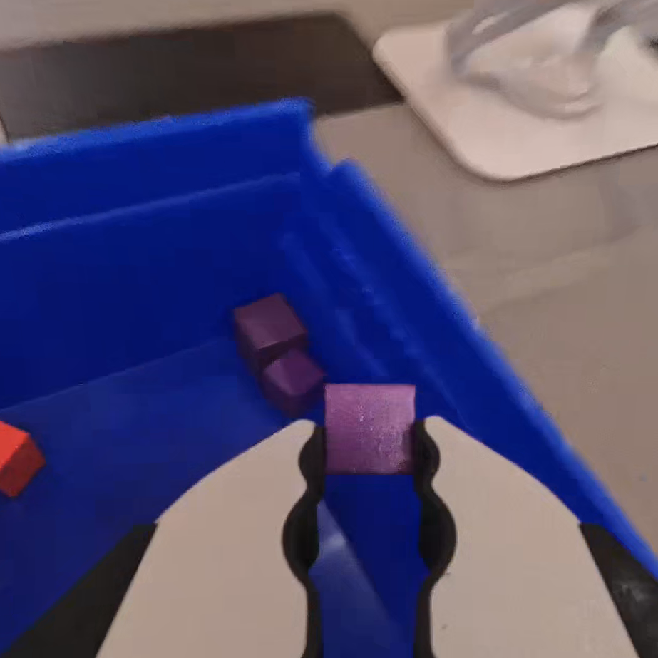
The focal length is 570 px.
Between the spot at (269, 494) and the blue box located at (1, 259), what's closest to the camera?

The spot at (269, 494).

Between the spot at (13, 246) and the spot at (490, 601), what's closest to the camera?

The spot at (490, 601).

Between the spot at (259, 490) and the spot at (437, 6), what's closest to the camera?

The spot at (259, 490).

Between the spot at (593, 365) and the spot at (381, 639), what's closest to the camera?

The spot at (381, 639).

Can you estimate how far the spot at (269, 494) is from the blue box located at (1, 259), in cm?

16.6 centimeters.

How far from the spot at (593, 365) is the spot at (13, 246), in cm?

26.8 centimeters.

